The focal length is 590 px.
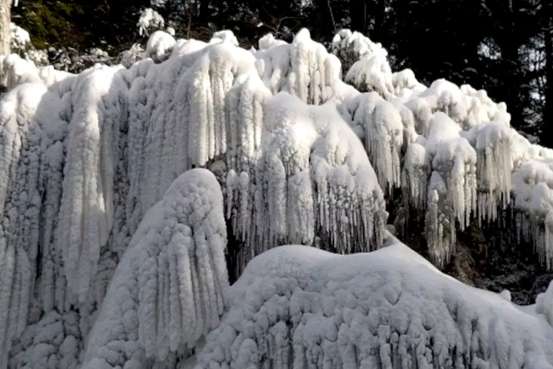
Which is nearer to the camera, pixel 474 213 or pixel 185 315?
pixel 185 315

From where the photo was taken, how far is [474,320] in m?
2.85

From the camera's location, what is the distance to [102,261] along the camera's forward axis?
443 centimetres

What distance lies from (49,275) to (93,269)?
1.24 feet

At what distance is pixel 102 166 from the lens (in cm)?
455

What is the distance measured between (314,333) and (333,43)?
4.89 metres

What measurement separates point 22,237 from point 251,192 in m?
1.74

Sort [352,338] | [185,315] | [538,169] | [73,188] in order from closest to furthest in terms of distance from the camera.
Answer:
[352,338], [185,315], [73,188], [538,169]

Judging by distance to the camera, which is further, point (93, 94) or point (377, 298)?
point (93, 94)

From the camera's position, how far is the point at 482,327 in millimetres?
2840

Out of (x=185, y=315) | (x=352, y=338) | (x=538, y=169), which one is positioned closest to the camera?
(x=352, y=338)

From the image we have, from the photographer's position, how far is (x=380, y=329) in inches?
109

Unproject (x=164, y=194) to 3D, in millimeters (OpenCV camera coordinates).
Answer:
(-781, 70, 4101)

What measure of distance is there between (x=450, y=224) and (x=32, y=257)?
10.7 feet

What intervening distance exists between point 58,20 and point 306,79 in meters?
6.00

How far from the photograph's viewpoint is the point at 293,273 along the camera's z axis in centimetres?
321

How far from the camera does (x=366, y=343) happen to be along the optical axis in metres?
2.76

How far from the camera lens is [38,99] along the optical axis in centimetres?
475

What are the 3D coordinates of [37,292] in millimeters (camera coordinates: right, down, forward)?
(-1809, 814, 4410)

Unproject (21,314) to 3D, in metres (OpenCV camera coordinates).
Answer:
(-1.87, 0.95, 4.27)

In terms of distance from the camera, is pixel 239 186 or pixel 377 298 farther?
pixel 239 186

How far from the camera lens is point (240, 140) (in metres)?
4.47

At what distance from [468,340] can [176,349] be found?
1.62m
